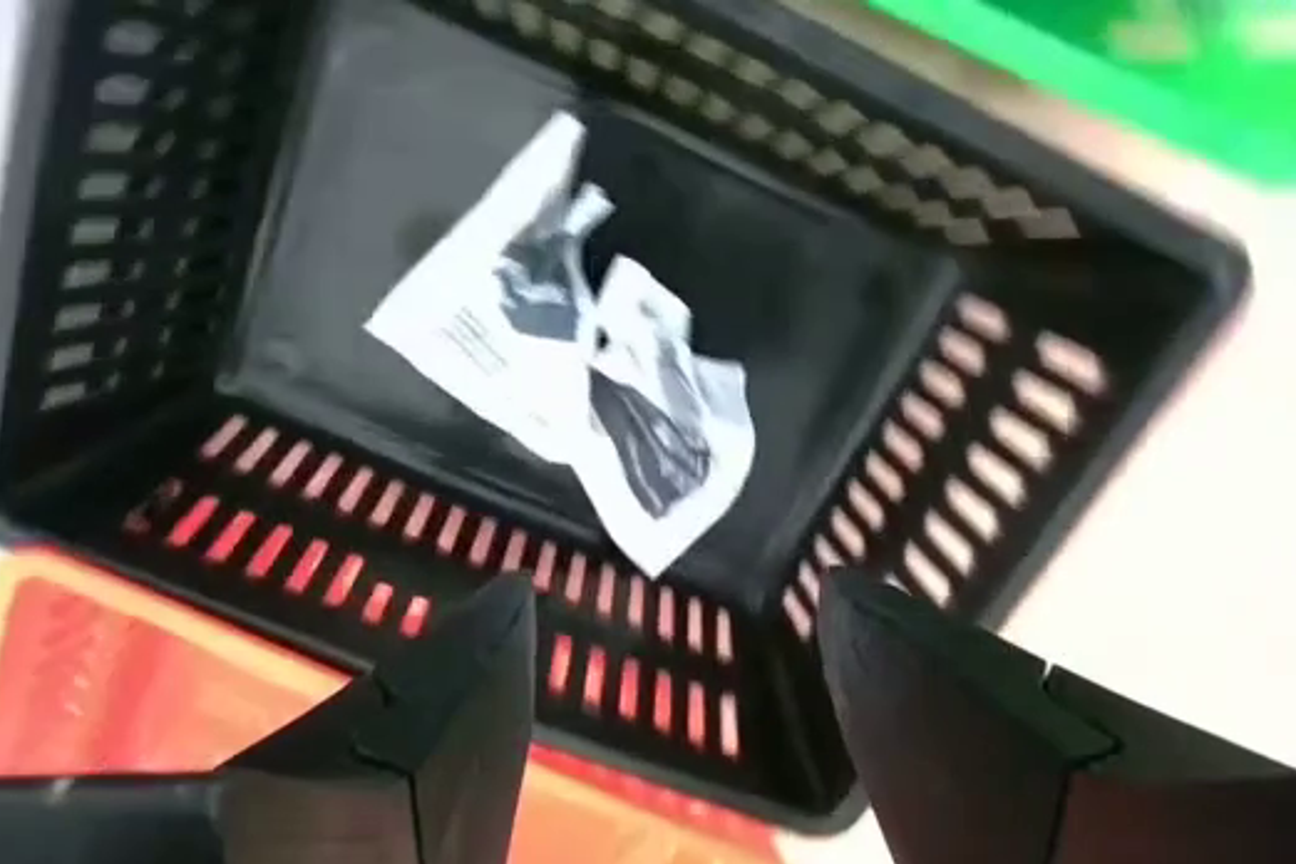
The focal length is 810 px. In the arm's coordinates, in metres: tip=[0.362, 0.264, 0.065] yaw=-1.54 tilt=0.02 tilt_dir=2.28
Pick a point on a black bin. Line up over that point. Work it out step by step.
Black bin: pixel (172, 276)
Spot straight below the gripper: (653, 455)
Error right in the image ~ -0.083 m
Error up in the image ~ 0.038 m
Image right, in the arm's axes = (cos(yaw), sin(yaw)) = (cos(-1.54), sin(-1.54)) = (0.031, -1.000)
Image up, in the arm's axes = (-sin(yaw), cos(yaw)) = (1.000, 0.031)
Move = error right * image right + error up * image up = -0.083 * (0.031, -1.000) + 0.038 * (1.000, 0.031) = (0.035, 0.084) m
New position = tip + move = (0.362, 0.264) + (0.035, 0.084) = (0.397, 0.348) m
Distance to move = sqrt(0.035**2 + 0.084**2) = 0.091 m
Lined up to begin with (within 0.02 m)? 0.091 >= 0.02, so no
